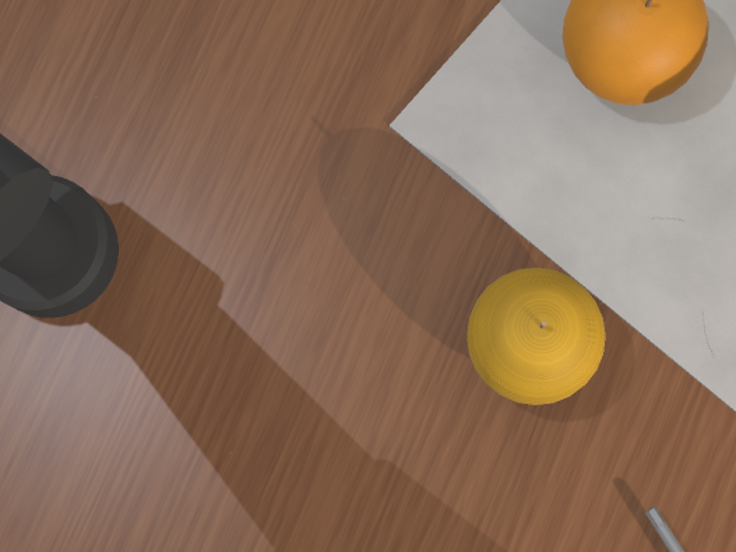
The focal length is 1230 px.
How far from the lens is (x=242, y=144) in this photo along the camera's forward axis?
2.348 ft

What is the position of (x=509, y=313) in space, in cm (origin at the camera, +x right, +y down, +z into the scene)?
(7.2, 1.9, 62.7)

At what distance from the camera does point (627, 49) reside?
646 millimetres

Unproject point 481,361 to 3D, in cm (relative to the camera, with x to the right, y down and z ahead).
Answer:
(5.9, 4.4, 63.9)

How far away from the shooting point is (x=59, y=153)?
71.9 centimetres

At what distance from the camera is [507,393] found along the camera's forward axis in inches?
25.23

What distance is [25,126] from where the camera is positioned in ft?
2.370

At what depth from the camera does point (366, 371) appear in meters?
0.688

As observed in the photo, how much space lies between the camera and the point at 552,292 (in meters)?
0.629

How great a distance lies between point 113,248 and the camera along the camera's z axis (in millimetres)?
691

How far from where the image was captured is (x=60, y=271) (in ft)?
2.195
